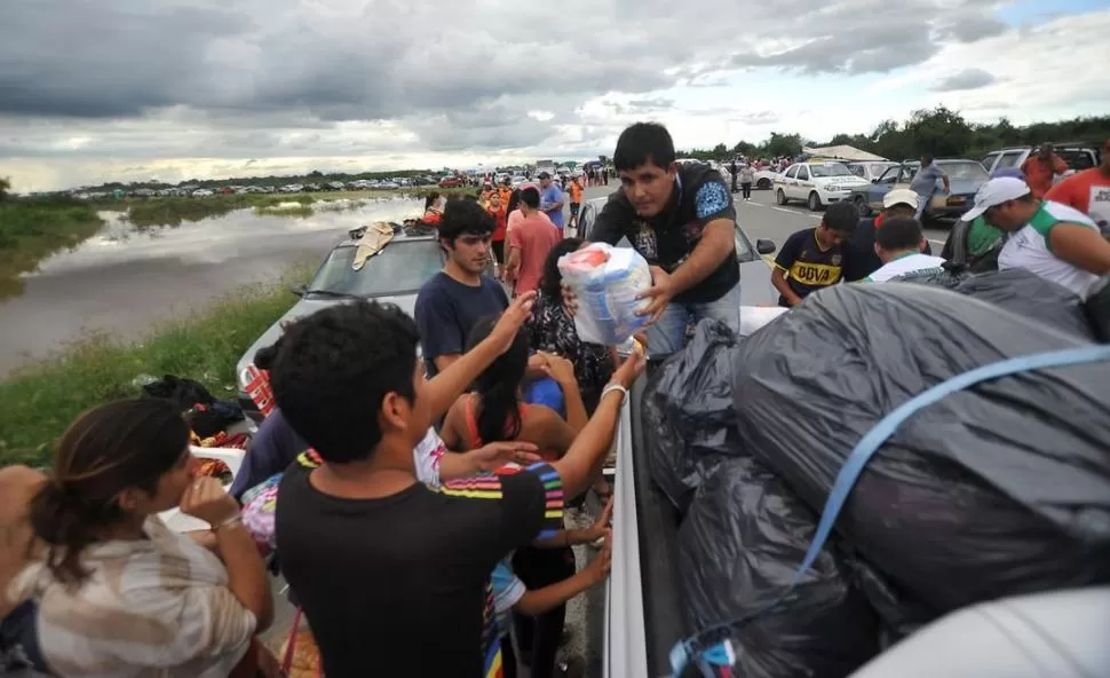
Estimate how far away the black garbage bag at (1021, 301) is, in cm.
153.2
